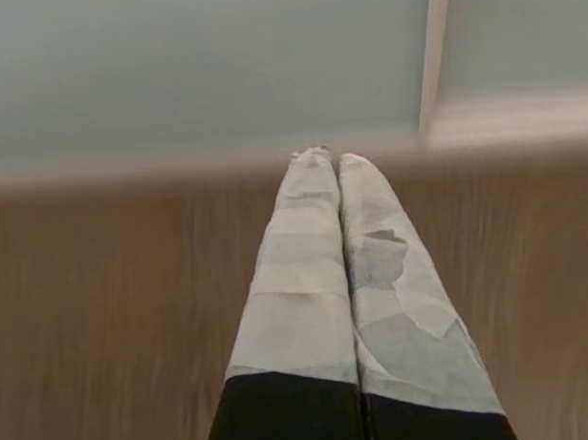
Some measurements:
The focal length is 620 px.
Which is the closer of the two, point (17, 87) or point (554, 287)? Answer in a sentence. The nearer to the camera, of point (17, 87) and point (554, 287), is point (17, 87).
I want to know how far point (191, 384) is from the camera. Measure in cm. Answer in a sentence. The estimated depth of point (191, 384) from the camera is 79.6 cm.
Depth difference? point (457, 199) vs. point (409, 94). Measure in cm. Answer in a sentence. Seen from the camera, point (457, 199) lies further off than point (409, 94) by about 21.2 cm.
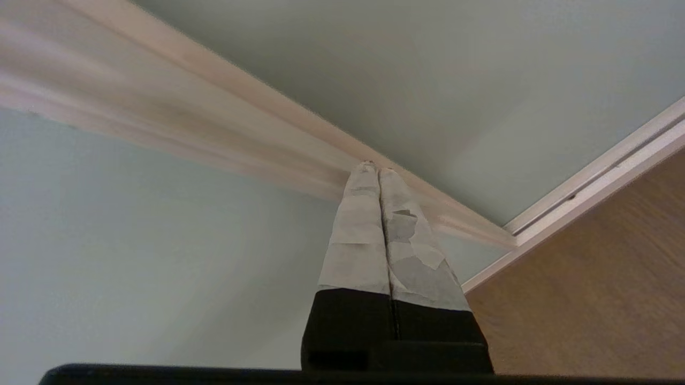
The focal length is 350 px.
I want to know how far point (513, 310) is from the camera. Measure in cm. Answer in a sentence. The estimated depth of point (513, 310) from the camera is 70.9 cm.
